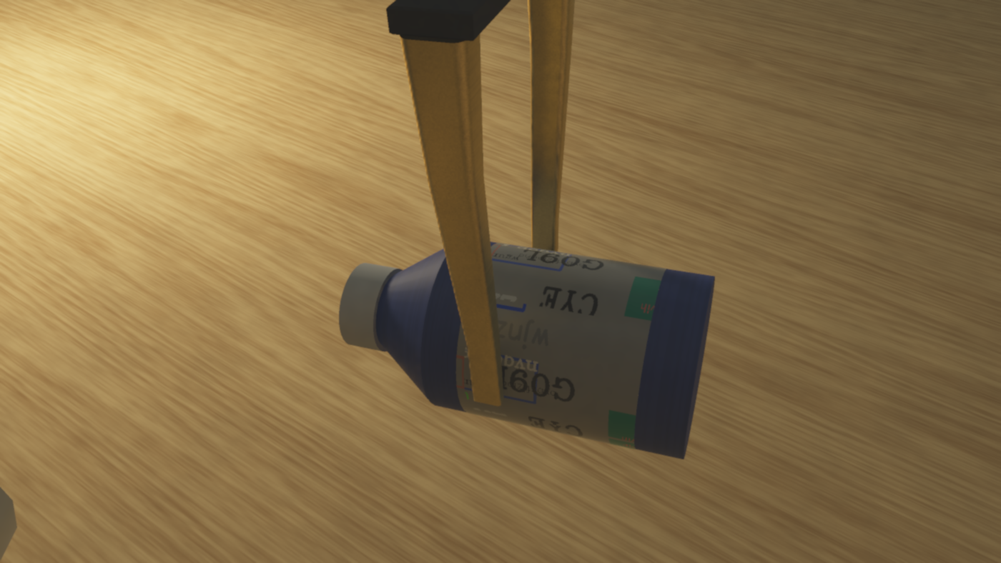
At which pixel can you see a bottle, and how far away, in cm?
(554,341), 24.1 cm

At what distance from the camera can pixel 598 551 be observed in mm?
591

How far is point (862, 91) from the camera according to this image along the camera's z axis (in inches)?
50.18

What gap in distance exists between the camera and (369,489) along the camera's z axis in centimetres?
62.8

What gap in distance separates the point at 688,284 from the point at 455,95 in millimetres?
107

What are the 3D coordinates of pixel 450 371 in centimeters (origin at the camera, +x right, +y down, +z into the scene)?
(-1.6, 2.8, 25.4)

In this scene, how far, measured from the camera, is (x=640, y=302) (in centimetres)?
24.0

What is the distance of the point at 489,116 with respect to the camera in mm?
1157

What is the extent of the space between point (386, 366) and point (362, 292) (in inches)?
18.63

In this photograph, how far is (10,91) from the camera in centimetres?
117.2

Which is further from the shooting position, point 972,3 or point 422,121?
point 972,3

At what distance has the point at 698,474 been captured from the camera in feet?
2.138

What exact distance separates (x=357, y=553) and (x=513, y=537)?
11.3cm

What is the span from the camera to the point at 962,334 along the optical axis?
803mm

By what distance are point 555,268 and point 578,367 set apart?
3.3cm

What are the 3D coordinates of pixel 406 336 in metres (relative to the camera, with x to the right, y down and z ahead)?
(-0.030, 0.018, 0.261)

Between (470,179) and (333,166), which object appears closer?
(470,179)

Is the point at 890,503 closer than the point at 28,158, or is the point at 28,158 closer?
the point at 890,503
